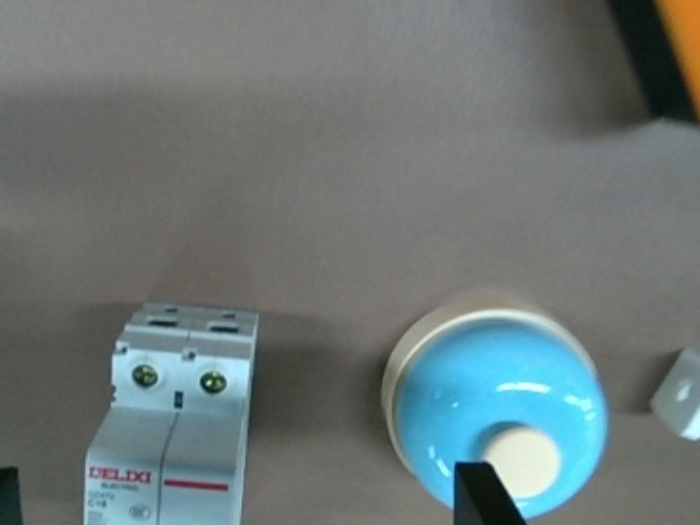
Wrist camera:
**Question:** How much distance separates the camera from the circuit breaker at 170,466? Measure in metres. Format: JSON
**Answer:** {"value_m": 0.17}

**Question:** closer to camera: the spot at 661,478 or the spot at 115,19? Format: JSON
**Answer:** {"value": "spot at 115,19"}

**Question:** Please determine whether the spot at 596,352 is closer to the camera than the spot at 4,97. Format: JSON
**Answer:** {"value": false}

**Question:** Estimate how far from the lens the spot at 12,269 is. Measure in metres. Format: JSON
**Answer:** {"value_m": 0.22}

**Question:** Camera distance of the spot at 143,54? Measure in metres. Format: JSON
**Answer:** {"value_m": 0.21}

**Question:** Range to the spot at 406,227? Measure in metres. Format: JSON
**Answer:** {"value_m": 0.22}

